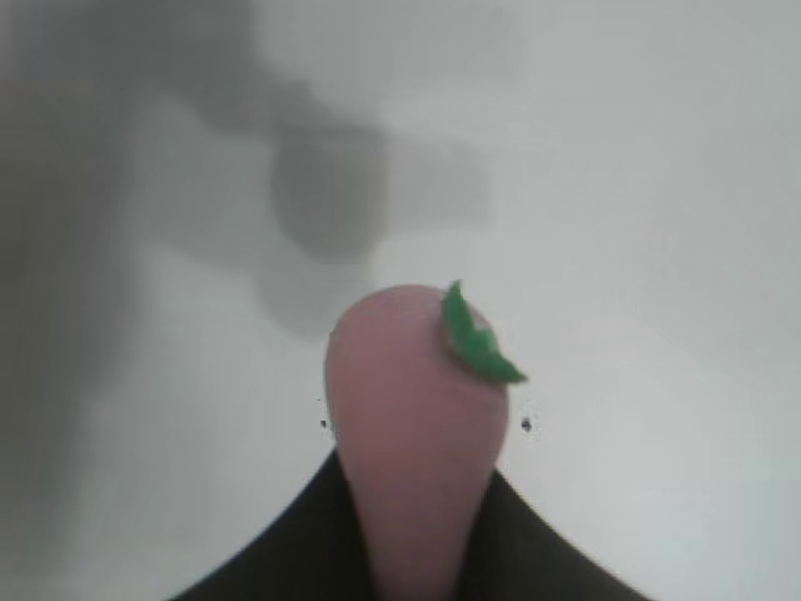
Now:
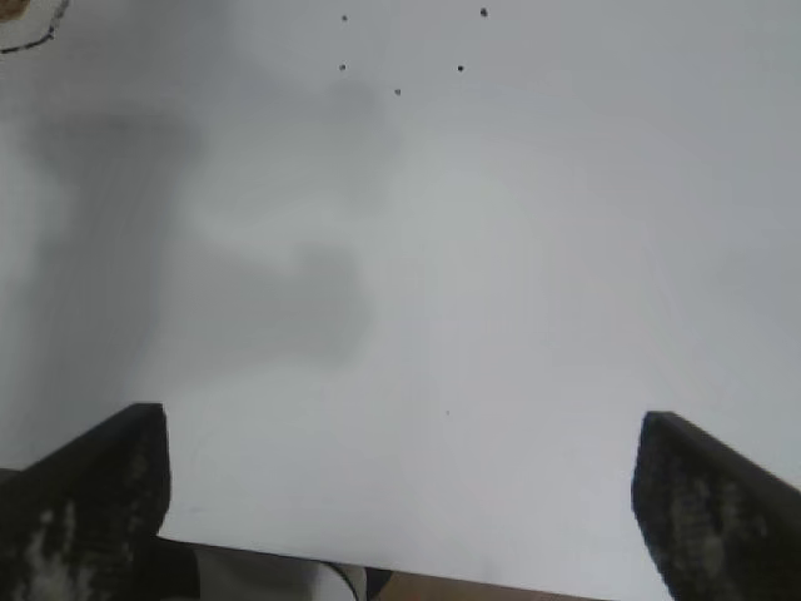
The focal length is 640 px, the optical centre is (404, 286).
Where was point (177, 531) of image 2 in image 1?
out of view
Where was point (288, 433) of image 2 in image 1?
out of view
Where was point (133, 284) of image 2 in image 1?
out of view
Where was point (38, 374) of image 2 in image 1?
out of view
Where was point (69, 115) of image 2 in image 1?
out of view
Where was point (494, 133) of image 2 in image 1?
out of view
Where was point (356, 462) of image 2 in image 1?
out of view
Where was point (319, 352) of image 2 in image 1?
out of view
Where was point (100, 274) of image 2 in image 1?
out of view
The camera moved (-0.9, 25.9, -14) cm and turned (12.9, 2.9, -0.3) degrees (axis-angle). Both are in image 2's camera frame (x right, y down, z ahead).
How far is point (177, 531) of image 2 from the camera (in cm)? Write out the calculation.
In image 1: out of view, so can't triangulate
Depth ≈ 31.2 cm
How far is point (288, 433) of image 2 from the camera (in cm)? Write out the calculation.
In image 1: out of view, so can't triangulate
Depth ≈ 32.1 cm
